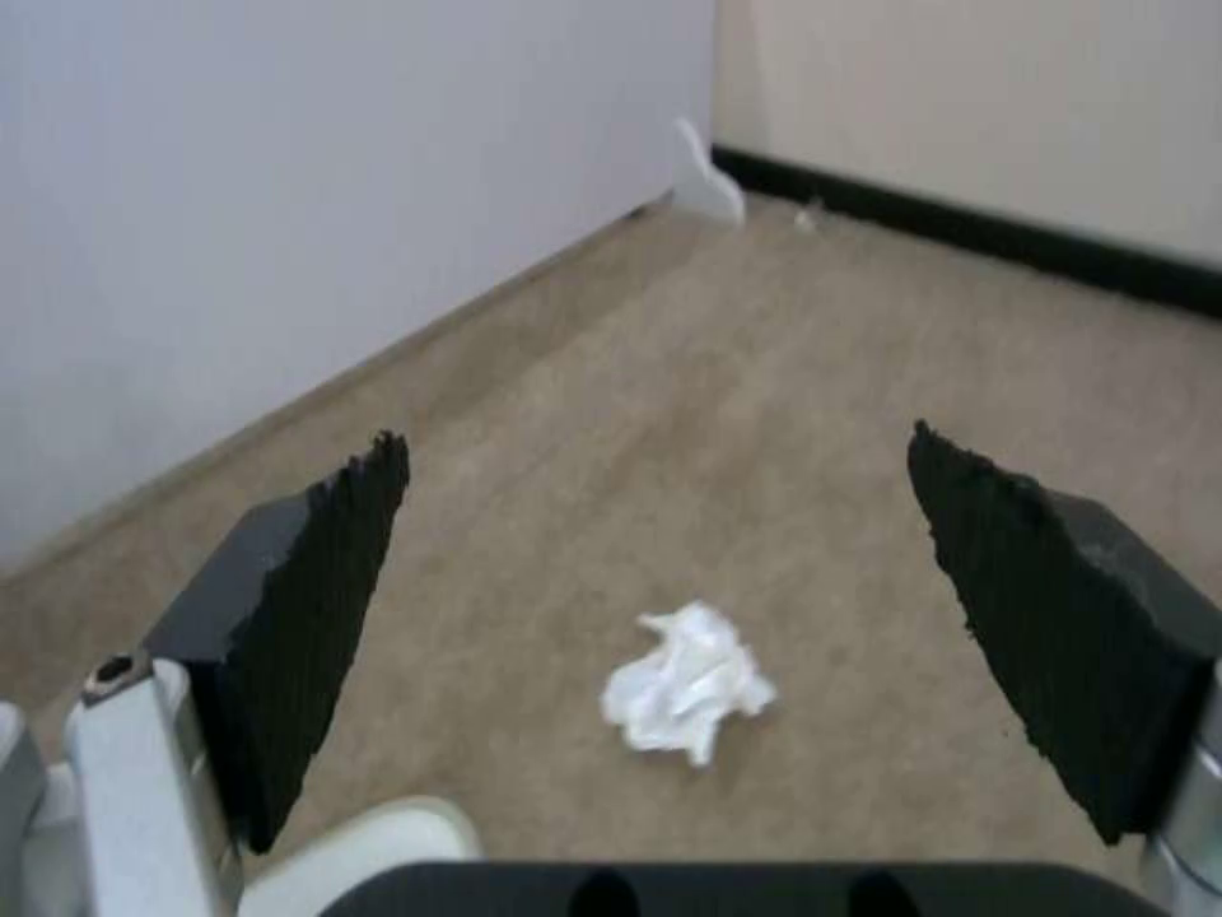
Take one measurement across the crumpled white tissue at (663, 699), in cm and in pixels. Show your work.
Physical size ≈ 10.2 cm
Edge pixels: (622, 738), (737, 630)
Apparent size = √((737 - 622)² + (738 - 630)²) = 158 px
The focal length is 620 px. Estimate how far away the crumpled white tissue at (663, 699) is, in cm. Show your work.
Depth = focal length · physical size / apparent size = 620 · 10.2 / 158 = 40.0 cm
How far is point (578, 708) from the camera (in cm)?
43.1
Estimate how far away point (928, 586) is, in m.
0.489
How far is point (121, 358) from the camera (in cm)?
54.8
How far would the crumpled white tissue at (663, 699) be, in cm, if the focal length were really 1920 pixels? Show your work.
Depth = focal length · physical size / apparent size = 1920 · 10.2 / 158 = 123.9 cm
